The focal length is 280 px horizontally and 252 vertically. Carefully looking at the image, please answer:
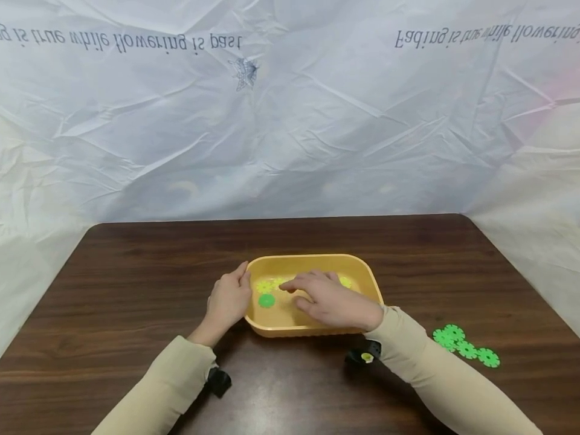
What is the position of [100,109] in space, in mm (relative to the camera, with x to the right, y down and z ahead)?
(-318, -201, 457)

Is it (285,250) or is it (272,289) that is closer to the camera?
(272,289)

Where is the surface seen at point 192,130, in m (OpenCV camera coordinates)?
(-0.176, -0.174, 0.497)

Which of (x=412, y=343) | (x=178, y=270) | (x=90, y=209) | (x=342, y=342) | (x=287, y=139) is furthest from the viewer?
(x=90, y=209)

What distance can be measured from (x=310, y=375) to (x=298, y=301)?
0.448 ft

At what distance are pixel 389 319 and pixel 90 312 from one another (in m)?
0.522

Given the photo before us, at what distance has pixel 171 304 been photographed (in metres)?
0.533

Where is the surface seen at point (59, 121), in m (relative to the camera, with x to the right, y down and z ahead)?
(-0.401, -0.185, 0.471)

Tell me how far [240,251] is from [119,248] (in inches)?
11.28

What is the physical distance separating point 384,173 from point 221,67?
0.411 metres

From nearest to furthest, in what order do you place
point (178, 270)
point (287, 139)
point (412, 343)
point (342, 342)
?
1. point (412, 343)
2. point (342, 342)
3. point (287, 139)
4. point (178, 270)

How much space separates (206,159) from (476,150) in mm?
570

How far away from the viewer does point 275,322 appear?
0.508 meters

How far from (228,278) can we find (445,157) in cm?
53.4

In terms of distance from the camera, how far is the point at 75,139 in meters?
0.504

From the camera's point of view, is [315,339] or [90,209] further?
[90,209]

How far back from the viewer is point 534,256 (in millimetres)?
593

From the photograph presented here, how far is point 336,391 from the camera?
43.2 cm

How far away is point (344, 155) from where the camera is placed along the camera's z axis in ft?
1.887

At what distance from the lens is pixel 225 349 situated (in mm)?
478

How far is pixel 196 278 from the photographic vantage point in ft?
1.903

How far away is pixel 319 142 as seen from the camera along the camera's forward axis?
0.539m

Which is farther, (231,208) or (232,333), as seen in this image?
(231,208)
